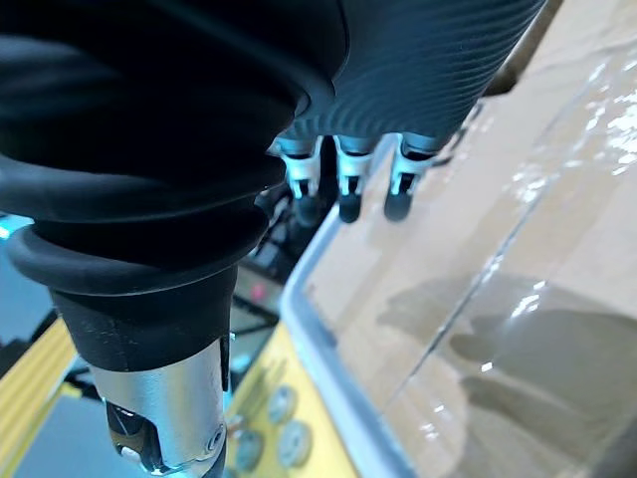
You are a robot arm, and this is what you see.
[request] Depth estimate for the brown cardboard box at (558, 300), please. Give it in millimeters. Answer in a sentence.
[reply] Looking through the camera, the brown cardboard box at (558, 300) is about 128 mm away.
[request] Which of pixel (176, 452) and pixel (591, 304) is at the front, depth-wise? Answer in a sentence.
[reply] Depth-wise, of pixel (176, 452) and pixel (591, 304), the nearer is pixel (176, 452).
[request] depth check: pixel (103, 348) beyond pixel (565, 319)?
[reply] no
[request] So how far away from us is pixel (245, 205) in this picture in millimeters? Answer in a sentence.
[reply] The z-distance from the camera to pixel (245, 205) is 66 mm.
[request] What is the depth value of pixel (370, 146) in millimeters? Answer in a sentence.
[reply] Pixel (370, 146) sits 133 mm from the camera.
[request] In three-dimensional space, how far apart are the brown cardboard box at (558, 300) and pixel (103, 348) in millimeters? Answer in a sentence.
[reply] Measured point to point, the brown cardboard box at (558, 300) and pixel (103, 348) are 163 mm apart.
